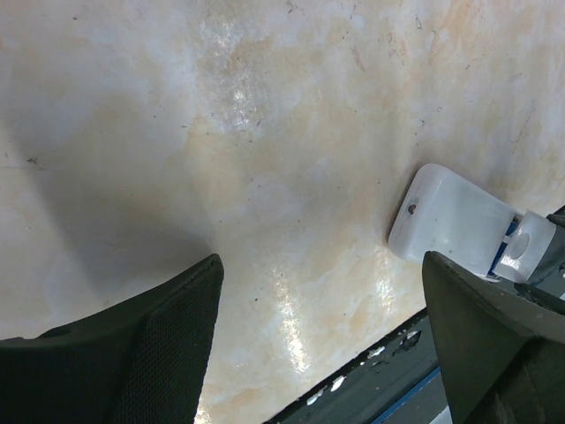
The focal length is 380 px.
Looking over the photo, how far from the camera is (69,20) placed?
0.109 metres

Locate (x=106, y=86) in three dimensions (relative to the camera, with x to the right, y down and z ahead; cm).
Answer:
(-5.1, -3.7, 11.8)

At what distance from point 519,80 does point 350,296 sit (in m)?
0.172

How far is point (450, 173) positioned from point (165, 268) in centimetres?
15.0

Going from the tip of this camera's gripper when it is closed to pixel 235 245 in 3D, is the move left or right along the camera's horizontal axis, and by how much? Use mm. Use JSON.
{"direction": "left", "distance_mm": 36}

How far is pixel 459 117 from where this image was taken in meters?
0.206

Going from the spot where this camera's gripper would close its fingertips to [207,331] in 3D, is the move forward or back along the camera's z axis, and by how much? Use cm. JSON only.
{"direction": "back", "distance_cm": 1.8}

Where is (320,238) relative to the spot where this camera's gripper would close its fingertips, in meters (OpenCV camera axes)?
(0.001, -0.007, 0.033)

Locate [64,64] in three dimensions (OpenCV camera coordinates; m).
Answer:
(-0.060, -0.041, 0.112)

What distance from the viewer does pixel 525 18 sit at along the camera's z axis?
20.8cm

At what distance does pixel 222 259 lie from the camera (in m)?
0.158

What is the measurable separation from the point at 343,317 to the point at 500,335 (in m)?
0.134

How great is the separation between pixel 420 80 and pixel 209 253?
0.423ft

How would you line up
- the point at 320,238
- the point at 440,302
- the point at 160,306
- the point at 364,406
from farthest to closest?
the point at 364,406 → the point at 320,238 → the point at 440,302 → the point at 160,306

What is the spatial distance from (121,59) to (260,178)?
0.205 ft

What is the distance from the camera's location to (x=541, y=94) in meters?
0.245

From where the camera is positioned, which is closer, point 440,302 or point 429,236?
point 440,302

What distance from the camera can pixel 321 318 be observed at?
20.1 cm

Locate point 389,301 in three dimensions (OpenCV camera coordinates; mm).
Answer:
(66, 55, 229)

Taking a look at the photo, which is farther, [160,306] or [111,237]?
[111,237]

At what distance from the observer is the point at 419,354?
267 mm

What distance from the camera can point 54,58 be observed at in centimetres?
11.0

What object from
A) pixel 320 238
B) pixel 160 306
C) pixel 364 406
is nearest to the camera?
pixel 160 306

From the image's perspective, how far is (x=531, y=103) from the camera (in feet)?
0.790

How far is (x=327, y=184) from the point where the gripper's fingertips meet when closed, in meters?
0.041

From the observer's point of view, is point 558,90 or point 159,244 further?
point 558,90

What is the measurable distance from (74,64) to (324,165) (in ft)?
0.319
